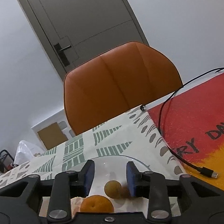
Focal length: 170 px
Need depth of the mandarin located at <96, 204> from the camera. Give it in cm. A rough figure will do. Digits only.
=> 19
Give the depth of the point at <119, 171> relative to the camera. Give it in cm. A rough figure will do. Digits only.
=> 24
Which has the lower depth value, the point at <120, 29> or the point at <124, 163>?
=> point at <124, 163>
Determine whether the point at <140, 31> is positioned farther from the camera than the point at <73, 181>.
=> yes
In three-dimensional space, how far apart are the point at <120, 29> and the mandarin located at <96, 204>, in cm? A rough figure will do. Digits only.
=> 158
